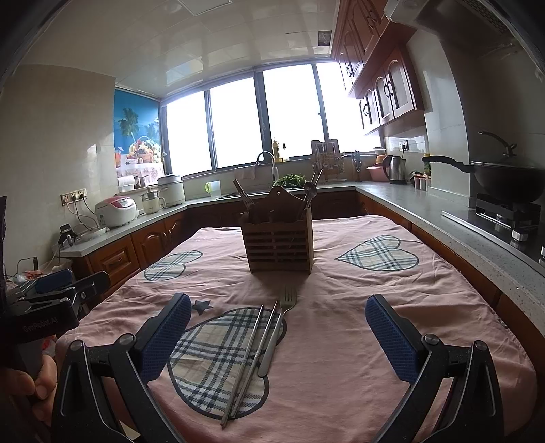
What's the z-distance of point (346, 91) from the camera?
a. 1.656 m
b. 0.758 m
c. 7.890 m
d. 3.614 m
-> a
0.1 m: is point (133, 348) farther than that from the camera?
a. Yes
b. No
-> b
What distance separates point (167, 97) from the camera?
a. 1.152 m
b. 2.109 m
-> b
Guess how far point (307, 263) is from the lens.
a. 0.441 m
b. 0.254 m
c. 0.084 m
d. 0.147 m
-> a
